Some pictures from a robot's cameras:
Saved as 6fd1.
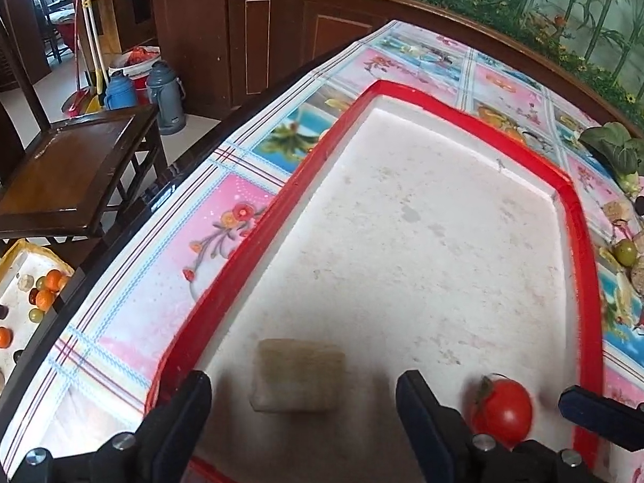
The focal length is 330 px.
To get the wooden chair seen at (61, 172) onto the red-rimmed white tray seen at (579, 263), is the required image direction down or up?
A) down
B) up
A)
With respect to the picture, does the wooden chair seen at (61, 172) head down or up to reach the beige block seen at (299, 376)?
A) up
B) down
B)
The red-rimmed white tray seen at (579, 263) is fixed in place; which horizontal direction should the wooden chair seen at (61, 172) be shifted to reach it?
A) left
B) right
B)
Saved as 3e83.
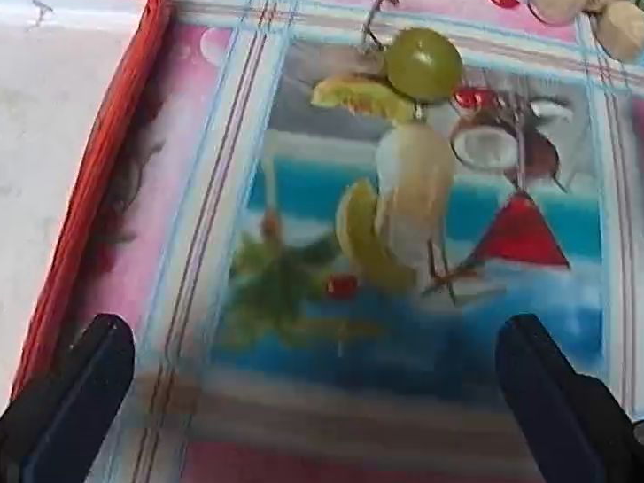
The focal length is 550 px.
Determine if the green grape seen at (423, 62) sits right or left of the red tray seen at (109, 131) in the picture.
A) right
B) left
A)
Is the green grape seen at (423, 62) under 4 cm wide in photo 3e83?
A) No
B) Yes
B)
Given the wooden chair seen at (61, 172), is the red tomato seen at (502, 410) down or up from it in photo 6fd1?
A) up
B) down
B)
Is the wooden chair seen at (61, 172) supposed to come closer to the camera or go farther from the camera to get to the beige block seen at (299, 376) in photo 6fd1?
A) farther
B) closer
B)
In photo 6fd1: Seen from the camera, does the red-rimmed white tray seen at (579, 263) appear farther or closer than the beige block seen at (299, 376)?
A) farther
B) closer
A)
